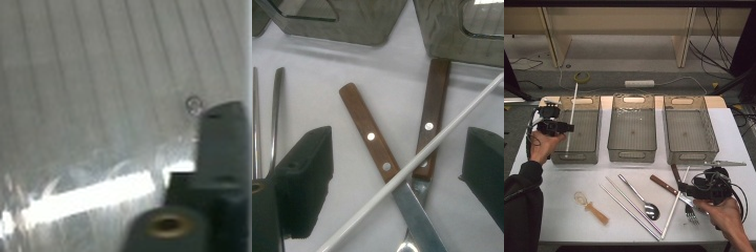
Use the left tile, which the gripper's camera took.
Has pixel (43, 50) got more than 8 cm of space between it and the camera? yes
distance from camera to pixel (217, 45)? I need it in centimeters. 20.7 cm from the camera.
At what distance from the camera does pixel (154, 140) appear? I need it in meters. It's roughly 0.193 m from the lens.
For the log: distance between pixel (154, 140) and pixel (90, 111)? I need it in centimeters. Around 2.6 cm.
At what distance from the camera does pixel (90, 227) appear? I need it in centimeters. It's 18.3 cm away.
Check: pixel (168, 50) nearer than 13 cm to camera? no
